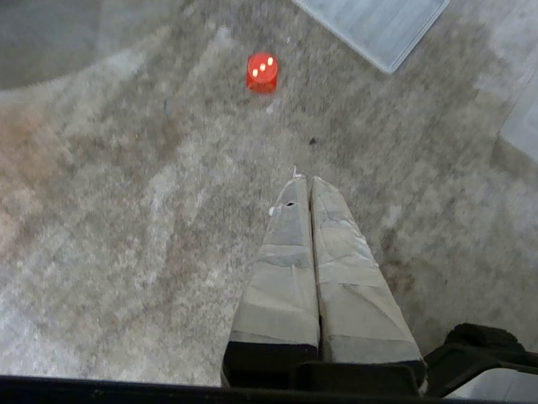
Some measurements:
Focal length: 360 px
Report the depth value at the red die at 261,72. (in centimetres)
55.3 centimetres
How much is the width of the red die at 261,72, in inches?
1.9 inches
